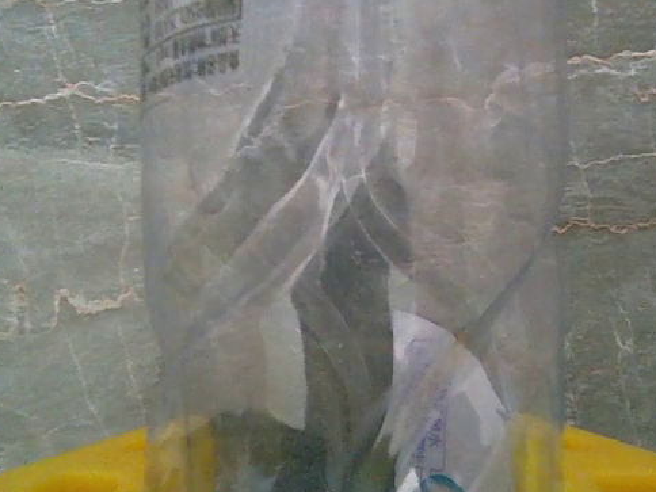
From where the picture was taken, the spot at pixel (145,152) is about 10 cm away.
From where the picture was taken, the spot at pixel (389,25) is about 10 cm away.
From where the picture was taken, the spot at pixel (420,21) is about 10 cm away.
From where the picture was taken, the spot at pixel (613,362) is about 10 cm away.
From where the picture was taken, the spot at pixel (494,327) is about 10 cm away.
